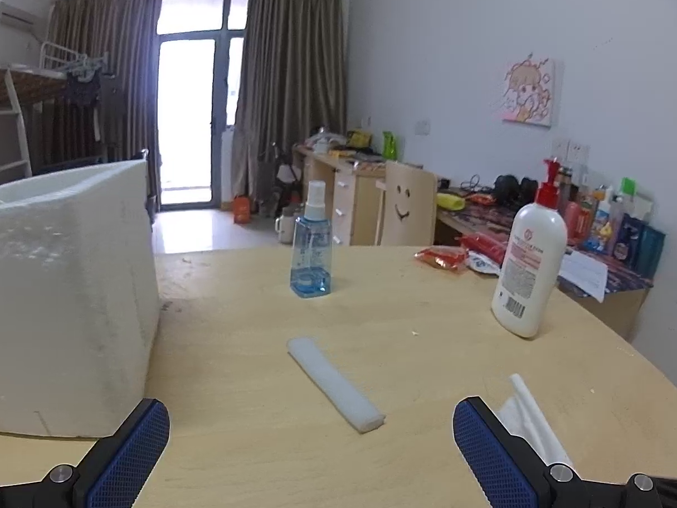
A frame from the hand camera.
> In the actual world, the curved white foam strip at (x=349, y=400) is how far from the blue spray bottle at (x=312, y=247) in m?
0.188 m
> will need to grip the blue spray bottle at (x=312, y=247), how wide is it
Give it in m.
0.041 m
> In terms of distance to the camera, which is greater: the blue spray bottle at (x=312, y=247) or the white foam box at (x=30, y=290)?
the blue spray bottle
